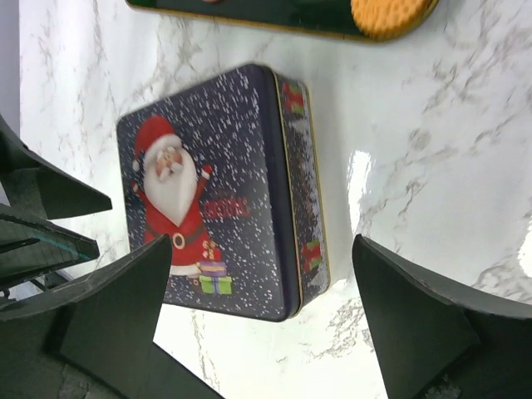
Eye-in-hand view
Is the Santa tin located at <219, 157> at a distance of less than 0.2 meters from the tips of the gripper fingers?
yes
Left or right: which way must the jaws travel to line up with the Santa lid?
I'm going with left.
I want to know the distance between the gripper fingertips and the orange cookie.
Approximately 0.158 meters.
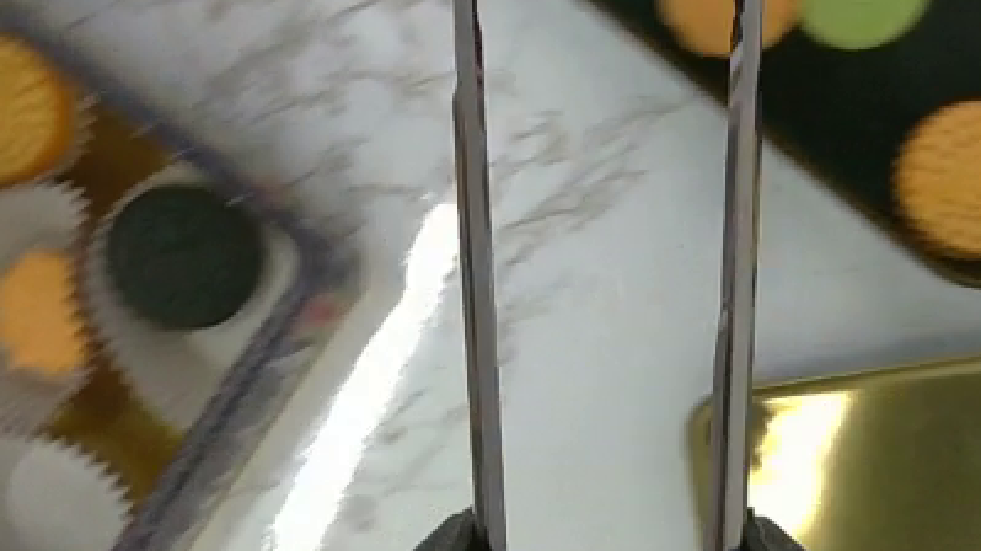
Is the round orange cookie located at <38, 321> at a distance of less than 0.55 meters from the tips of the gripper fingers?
yes
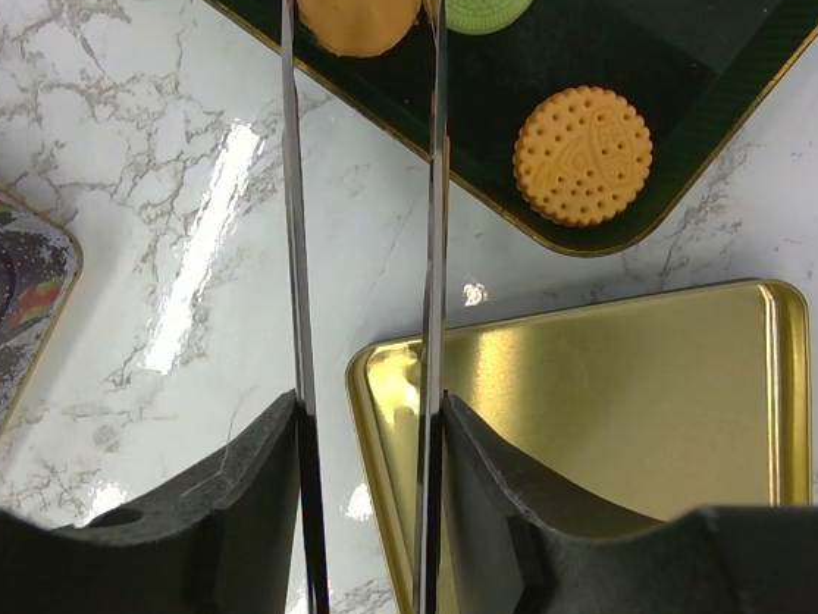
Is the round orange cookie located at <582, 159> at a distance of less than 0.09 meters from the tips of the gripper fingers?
no
